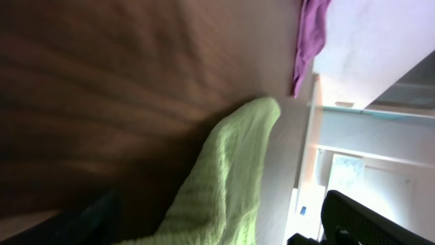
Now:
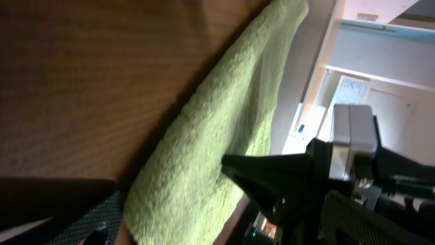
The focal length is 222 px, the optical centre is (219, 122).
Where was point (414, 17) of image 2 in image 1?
[386, 103]
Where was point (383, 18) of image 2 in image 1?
[358, 105]
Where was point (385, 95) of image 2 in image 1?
[381, 172]
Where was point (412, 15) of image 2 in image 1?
[383, 101]
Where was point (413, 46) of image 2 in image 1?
[393, 126]
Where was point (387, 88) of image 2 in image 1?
[381, 165]
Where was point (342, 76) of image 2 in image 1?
[334, 155]
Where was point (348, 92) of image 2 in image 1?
[343, 169]
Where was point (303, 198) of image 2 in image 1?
out of view
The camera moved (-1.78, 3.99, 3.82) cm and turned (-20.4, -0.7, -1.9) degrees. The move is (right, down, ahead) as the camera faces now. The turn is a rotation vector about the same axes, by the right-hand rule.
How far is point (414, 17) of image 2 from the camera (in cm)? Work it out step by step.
Same point in image 1: (386, 103)
Lens distortion: small
Without the rotation = (386, 103) rotated by (20.4, 0.7, 1.9) degrees = (409, 23)
Parallax in y = 23 - 17 = 6 px, too small to triangulate
Depth by eye ≈ 172.0 cm
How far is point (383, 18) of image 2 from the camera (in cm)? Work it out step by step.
Same point in image 1: (358, 105)
Lens distortion: small
Without the rotation = (358, 105) rotated by (20.4, 0.7, 1.9) degrees = (377, 24)
Parallax in x = 377 - 383 = -6 px, too small to triangulate
Depth by eye ≈ 167.3 cm
